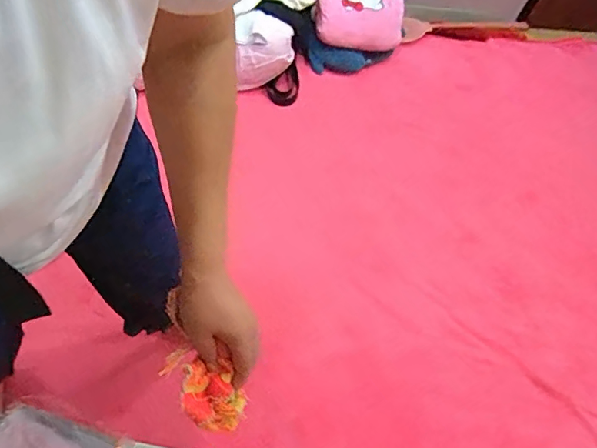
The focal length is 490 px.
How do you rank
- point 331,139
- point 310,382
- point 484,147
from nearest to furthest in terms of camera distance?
point 310,382, point 331,139, point 484,147

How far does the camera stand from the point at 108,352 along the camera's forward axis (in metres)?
1.175

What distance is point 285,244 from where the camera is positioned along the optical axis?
1447 millimetres

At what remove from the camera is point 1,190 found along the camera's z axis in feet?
0.772

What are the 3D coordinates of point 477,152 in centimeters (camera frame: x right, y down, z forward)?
(61.6, -24.3, 190.7)

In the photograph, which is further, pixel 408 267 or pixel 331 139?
pixel 331 139

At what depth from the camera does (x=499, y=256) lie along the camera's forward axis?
63.25 inches

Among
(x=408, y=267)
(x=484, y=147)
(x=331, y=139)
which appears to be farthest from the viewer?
(x=484, y=147)

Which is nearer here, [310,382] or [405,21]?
[310,382]

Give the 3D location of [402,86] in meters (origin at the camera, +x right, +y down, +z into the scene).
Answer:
(0.360, -0.490, 1.922)

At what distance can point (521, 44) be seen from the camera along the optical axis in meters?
2.143

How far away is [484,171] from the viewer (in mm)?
1879

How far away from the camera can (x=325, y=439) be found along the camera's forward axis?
1182 millimetres

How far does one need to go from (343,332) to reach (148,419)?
21.94 inches

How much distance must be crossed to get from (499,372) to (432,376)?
7.23 inches

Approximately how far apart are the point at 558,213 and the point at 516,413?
73.7 cm

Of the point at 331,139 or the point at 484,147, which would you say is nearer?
the point at 331,139

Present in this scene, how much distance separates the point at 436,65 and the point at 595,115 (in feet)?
2.027

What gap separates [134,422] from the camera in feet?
3.645

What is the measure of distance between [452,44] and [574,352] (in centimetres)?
120.5

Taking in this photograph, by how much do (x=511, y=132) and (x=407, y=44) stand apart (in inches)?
19.66

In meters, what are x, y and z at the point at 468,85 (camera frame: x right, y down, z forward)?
(0.609, -0.506, 2.012)

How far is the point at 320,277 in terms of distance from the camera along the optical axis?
1.414 m
